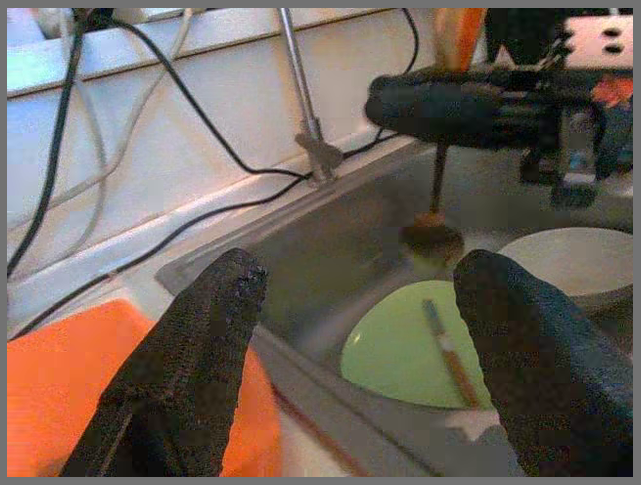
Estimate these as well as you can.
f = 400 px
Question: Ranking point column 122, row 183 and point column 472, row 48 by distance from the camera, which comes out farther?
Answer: Point column 122, row 183, by depth.

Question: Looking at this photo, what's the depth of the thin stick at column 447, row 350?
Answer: It's about 0.441 meters away.

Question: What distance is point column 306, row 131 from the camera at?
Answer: 0.531 meters, roughly.

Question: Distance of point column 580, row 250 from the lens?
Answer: I'd say 0.494 meters.

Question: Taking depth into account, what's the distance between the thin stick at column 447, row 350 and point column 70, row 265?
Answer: Estimated: 0.427 meters.

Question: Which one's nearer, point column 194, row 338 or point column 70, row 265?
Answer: That's point column 194, row 338.

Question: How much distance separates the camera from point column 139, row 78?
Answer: Roughly 0.431 meters.

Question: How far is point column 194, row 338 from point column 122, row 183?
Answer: Roughly 0.446 meters in a straight line.

